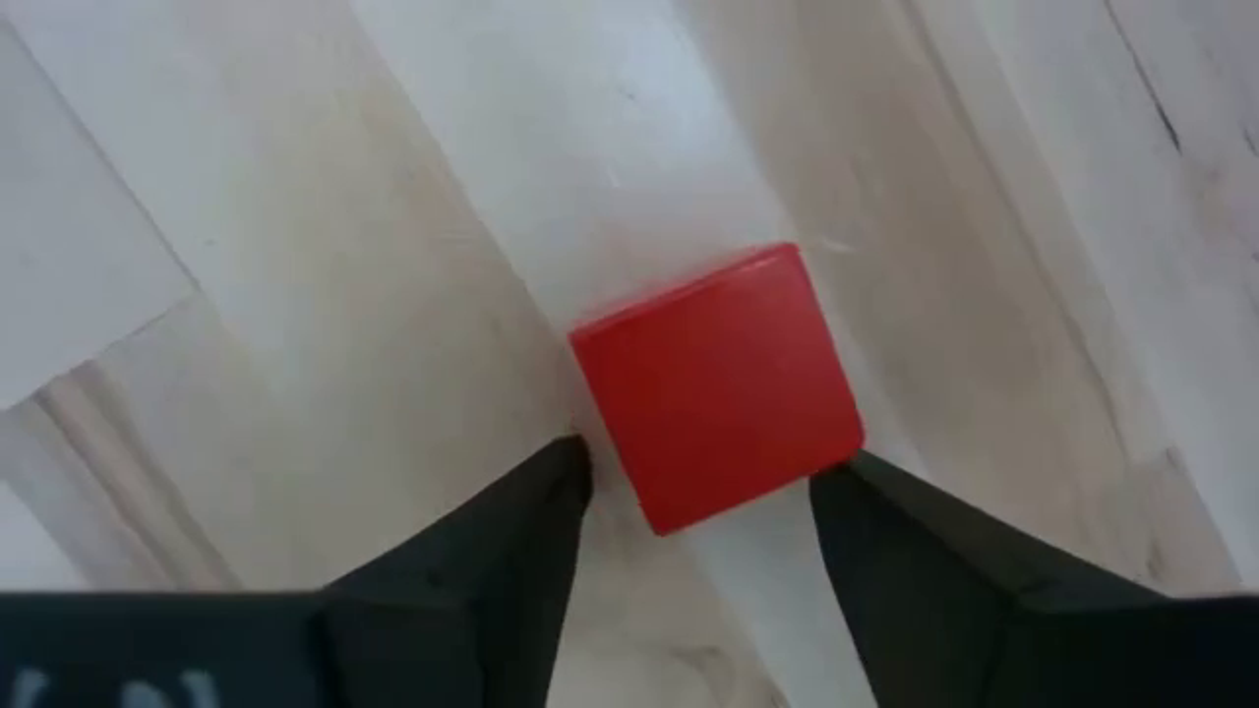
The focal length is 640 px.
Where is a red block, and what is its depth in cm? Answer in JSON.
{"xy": [711, 362], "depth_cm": 8.5}
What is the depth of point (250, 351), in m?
0.102
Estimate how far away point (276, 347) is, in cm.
10.2
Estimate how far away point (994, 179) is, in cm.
10.5
